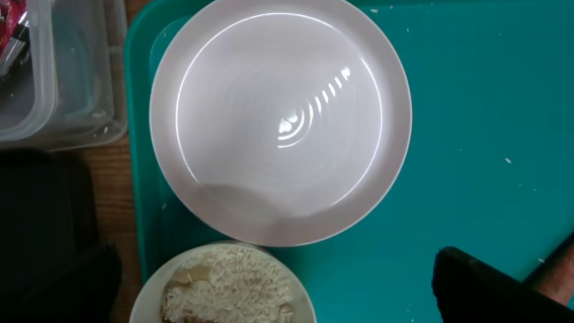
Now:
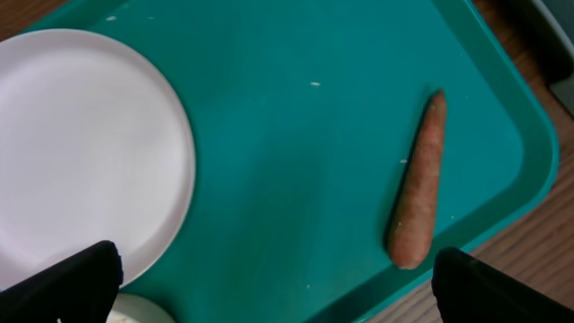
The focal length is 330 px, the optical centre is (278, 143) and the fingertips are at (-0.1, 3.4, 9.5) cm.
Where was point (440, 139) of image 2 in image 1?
out of view
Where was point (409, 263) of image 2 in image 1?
out of view
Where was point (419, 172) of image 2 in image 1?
[561, 279]
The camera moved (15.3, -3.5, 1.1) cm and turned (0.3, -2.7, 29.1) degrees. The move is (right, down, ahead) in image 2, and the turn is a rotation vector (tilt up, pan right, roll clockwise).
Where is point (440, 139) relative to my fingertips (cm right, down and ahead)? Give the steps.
Same point in image 1: out of view, so can't triangulate
Depth by eye ≈ 22.7 cm
Right of the camera ≈ 11.3 cm
Down from the camera ≈ -0.3 cm
Offset = (right, down, depth) − fingertips = (11.3, -0.3, 22.7) − (-0.1, 3.4, 9.5) = (11.4, -3.7, 13.2) cm
Is that point where the fingertips would close? no
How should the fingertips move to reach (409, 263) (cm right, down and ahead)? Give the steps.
Same point in image 1: out of view, so can't triangulate
Depth by eye ≈ 21.9 cm
Right of the camera = (x − centre x) × depth ÷ focal length = (409 − 278) × 21.9 ÷ 330 = 8.7 cm
Down from the camera = (y − centre y) × depth ÷ focal length = (263 − 143) × 21.9 ÷ 330 = 8.0 cm
Offset = (right, down, depth) − fingertips = (8.7, 8.0, 21.9) − (-0.1, 3.4, 9.5) = (8.8, 4.6, 12.4) cm
Is that point where the fingertips would close? no
